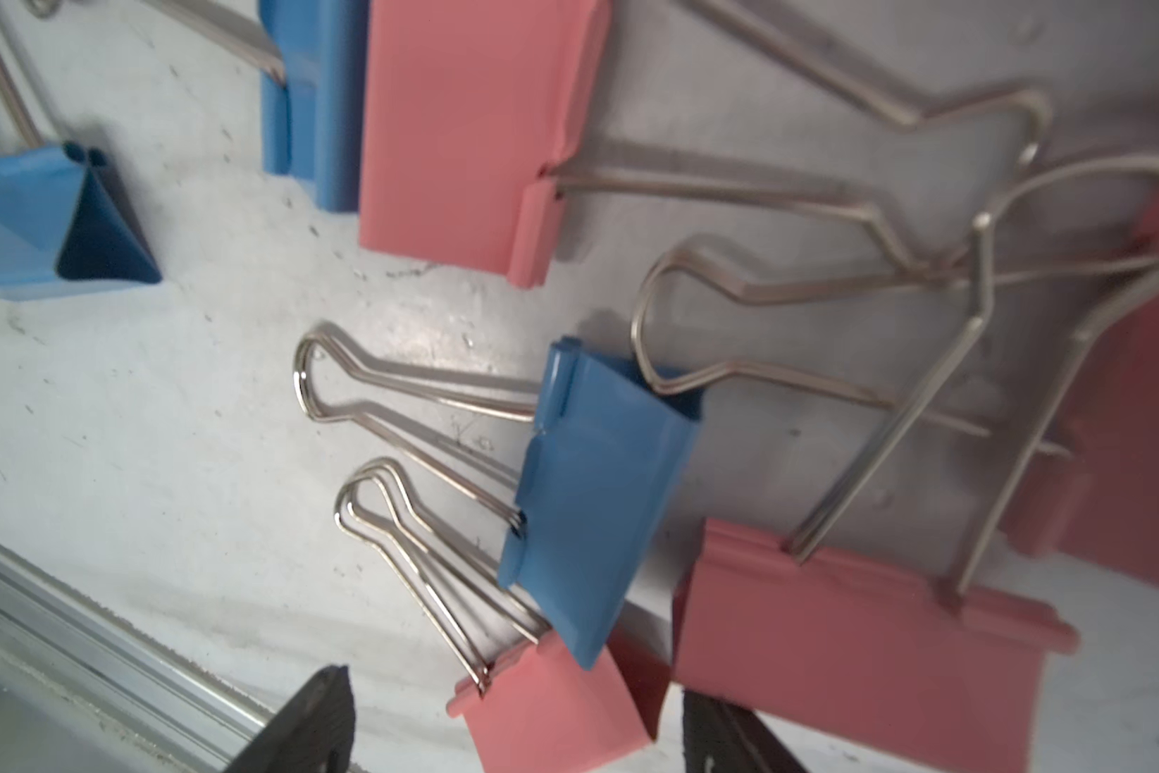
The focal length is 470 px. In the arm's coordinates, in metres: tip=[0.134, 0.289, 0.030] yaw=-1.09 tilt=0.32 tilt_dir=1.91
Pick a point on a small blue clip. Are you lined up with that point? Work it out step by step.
Small blue clip: at (596, 497)
Going straight down, the gripper lands at: (534, 651)
Offset right in the image ≈ 0.012 m
Offset up in the image ≈ 0.045 m
Image right, in the arm's axes = (cos(yaw), sin(yaw)) = (cos(-1.09), sin(-1.09)) = (0.462, -0.887)
Image up, in the arm's axes = (-sin(yaw), cos(yaw)) = (0.887, 0.462)
Move = offset right * image right + offset up * image up = 0.012 * (0.462, -0.887) + 0.045 * (0.887, 0.462) = (0.045, 0.010) m
New position = tip + move = (0.134, 0.289) + (0.045, 0.010) = (0.179, 0.299) m
Length of the move = sqrt(0.045^2 + 0.010^2) = 0.046 m
Lined up (within 0.02 m)? 0.046 >= 0.02, so no
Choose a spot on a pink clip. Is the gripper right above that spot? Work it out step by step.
Pink clip: at (560, 731)
Going straight down, the gripper lands at: (534, 651)
Offset right in the image ≈ 0.008 m
Offset up in the image ≈ -0.013 m
Image right, in the arm's axes = (cos(yaw), sin(yaw)) = (cos(-1.09), sin(-1.09)) = (0.462, -0.887)
Image up, in the arm's axes = (-sin(yaw), cos(yaw)) = (0.887, 0.462)
Move = offset right * image right + offset up * image up = 0.008 * (0.462, -0.887) + (-0.013) * (0.887, 0.462) = (-0.008, -0.013) m
New position = tip + move = (0.134, 0.289) + (-0.008, -0.013) = (0.126, 0.276) m
Length of the move = sqrt((-0.008)^2 + (-0.013)^2) = 0.015 m
Lined up (within 0.02 m)? 0.015 < 0.02, so yes
